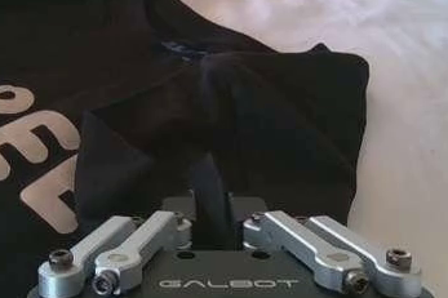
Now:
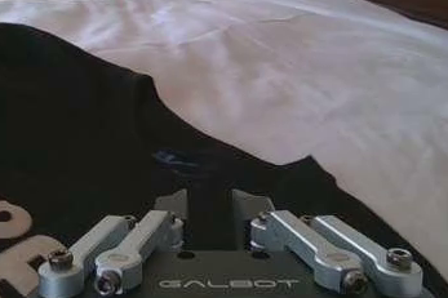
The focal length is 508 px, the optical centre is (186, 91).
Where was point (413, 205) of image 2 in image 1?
out of view
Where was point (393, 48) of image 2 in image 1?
out of view
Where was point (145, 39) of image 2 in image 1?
out of view
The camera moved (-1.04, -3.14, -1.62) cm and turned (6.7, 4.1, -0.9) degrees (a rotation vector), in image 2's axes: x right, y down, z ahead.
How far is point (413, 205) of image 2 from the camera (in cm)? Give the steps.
Same point in image 1: out of view, so can't triangulate
Depth ≈ 39.7 cm
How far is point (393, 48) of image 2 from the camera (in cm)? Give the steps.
Same point in image 1: out of view, so can't triangulate
Depth ≈ 85.0 cm
